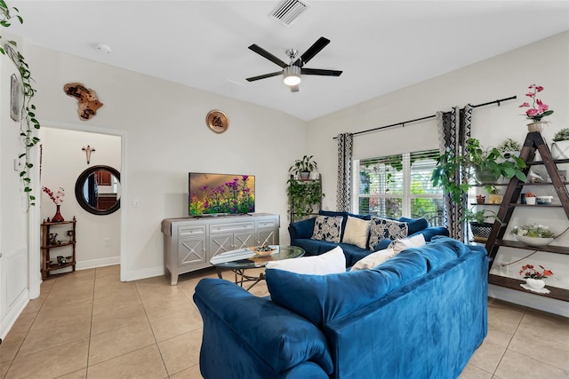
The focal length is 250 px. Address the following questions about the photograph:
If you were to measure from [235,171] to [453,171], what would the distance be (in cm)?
331

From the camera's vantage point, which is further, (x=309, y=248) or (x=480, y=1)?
(x=309, y=248)

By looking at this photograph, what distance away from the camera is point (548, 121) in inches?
103

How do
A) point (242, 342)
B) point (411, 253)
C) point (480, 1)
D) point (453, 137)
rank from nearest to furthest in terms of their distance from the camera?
point (242, 342) < point (411, 253) < point (480, 1) < point (453, 137)

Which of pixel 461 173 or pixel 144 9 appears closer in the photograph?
pixel 144 9

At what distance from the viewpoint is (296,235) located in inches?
163

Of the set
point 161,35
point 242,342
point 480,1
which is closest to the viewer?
point 242,342

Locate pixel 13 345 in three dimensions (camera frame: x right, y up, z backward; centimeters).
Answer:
(-221, -128, -202)

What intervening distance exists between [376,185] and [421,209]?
0.85 metres

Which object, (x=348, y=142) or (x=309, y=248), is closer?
(x=309, y=248)

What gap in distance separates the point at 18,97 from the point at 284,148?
12.5 ft

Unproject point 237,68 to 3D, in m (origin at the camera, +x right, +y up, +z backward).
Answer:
(-0.64, 1.65, -3.39)

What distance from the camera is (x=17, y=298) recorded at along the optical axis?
8.18 ft

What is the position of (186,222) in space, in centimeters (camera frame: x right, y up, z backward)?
(-136, -46, -343)

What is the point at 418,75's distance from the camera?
136 inches

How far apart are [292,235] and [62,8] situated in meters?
3.81

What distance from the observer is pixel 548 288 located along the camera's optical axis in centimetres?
245

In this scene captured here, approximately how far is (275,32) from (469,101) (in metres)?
2.61

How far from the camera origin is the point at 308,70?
2.71m

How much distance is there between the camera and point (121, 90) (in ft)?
11.3

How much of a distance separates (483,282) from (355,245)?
5.61ft

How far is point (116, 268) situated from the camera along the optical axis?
4.09m

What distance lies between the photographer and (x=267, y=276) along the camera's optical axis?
113cm
